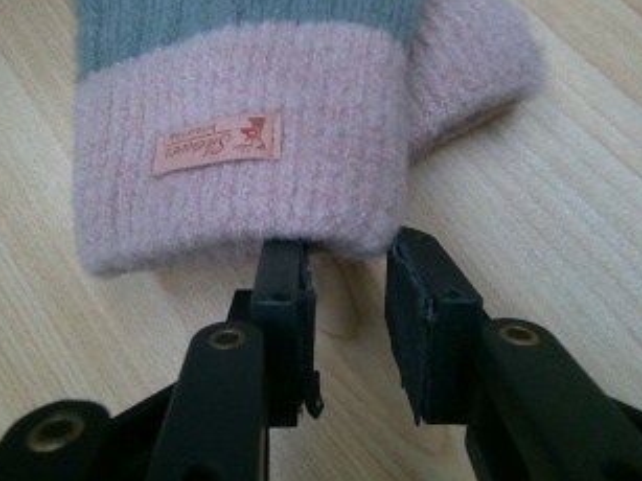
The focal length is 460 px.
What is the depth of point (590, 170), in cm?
12.0
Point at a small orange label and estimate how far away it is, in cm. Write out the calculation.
Location: (237, 139)
Edges: (157, 151), (281, 135)
Span in the image = √((281 - 157)² + (151 - 135)²) = 125 px
True span ≈ 3.0 cm
Depth = focal length × true span / span in the image = 460 × 3.0 / 125 = 11.0 cm
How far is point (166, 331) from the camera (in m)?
0.126
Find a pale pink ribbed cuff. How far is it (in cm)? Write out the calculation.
Location: (316, 74)
Edges: (76, 156), (406, 132)
Span in the image = √((406 - 76)² + (156 - 132)²) = 331 px
True span ≈ 8.3 cm
Depth = focal length × true span / span in the image = 460 × 8.3 / 331 = 11.5 cm
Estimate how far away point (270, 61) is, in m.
0.110
